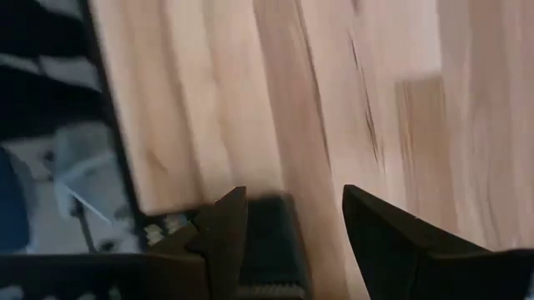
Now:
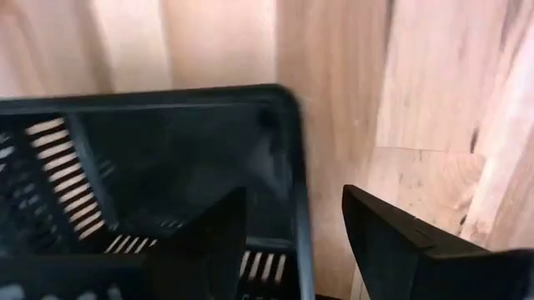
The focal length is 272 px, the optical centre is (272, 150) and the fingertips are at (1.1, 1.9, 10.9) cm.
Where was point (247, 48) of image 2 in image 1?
[265, 168]
